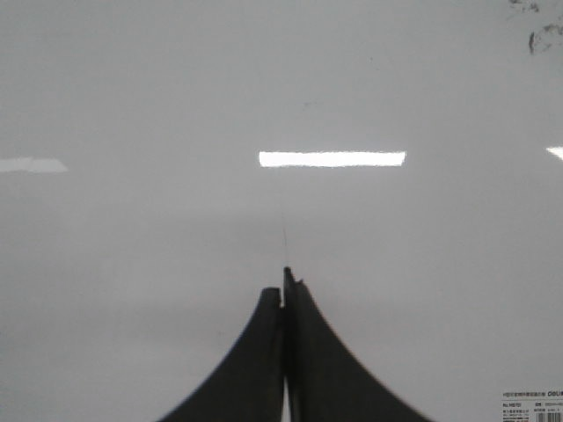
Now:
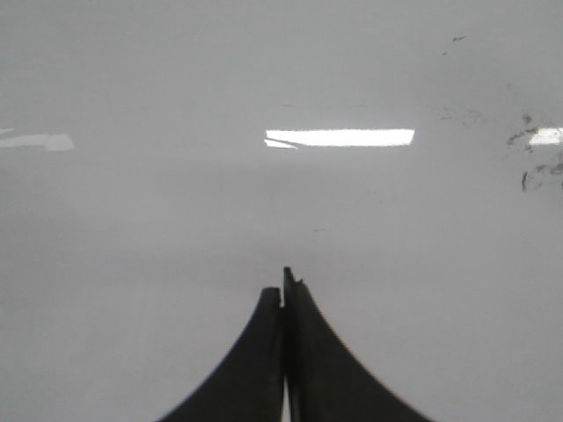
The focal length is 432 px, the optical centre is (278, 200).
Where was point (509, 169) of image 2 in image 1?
[515, 30]
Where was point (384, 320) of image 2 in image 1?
[384, 205]
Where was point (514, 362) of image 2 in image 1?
[531, 250]
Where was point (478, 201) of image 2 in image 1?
[483, 67]
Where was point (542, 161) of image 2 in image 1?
[549, 21]
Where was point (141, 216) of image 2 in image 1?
[112, 94]
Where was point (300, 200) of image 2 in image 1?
[288, 71]
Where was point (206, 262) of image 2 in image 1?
[185, 145]
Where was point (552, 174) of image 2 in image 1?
[561, 35]
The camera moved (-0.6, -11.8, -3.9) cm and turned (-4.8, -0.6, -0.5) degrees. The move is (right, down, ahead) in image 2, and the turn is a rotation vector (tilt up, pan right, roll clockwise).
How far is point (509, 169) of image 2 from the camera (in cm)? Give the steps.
Match in image 1: (515, 30)
Lens distortion: small
Without the rotation = (515, 30) rotated by (4.8, 0.6, 0.5) degrees = (532, -12)
Disparity in y = -12 - 169 = -181 px
Pixels from centre = -12 - 200 = -212 px
Depth = (focal length * move down - pixels from centre * move ahead) / disparity = (432 * (-11.8) - (-212) * (-3.9)) / (-181) = (-5097.6 - 826.8) / (-181) = -5924.4 / (-181) = 32.7 cm
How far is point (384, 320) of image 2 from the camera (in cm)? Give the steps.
Match in image 1: (384, 205)
Lens distortion: small
Without the rotation = (384, 205) rotated by (4.8, 0.6, 0.5) degrees = (389, 170)
Disparity in y = 170 - 320 = -150 px
Pixels from centre = 170 - 200 = -30 px
Depth = (focal length * move down - pixels from centre * move ahead) / disparity = (432 * (-11.8) - (-30) * (-3.9)) / (-150) = (-5097.6 - 117) / (-150) = -5214.6 / (-150) = 34.8 cm
